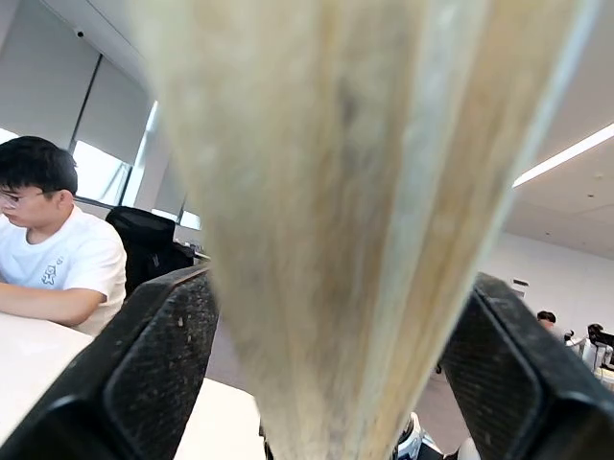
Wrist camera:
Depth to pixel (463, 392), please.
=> roughly 6.9 cm
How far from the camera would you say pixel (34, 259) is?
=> roughly 89.4 cm
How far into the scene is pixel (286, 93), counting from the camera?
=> roughly 3.9 cm
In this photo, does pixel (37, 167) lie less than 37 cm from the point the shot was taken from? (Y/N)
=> N
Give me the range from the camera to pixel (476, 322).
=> roughly 6.3 cm
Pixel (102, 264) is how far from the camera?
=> roughly 91.5 cm
